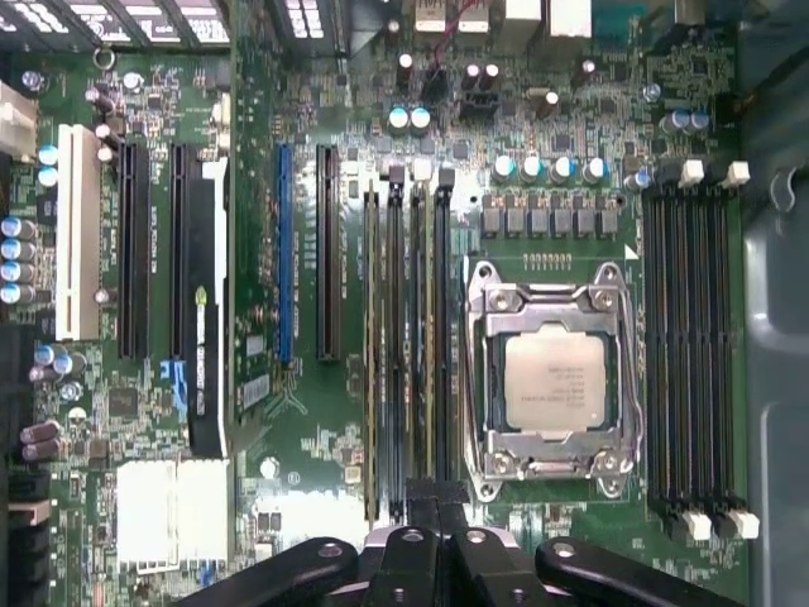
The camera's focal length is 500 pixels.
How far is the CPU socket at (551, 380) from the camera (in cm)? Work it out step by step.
True size ≈ 8.3 cm
Edges: (550, 285), (553, 478)
Size in pixels = √((553 − 550)² + (478 − 285)²) = 193 px
Distance = focal length × true size ÷ size in pixels = 500 × 8.3 ÷ 193 = 21.5 cm
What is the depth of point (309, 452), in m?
0.213
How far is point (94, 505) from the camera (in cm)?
20.8
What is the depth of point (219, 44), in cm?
21.1
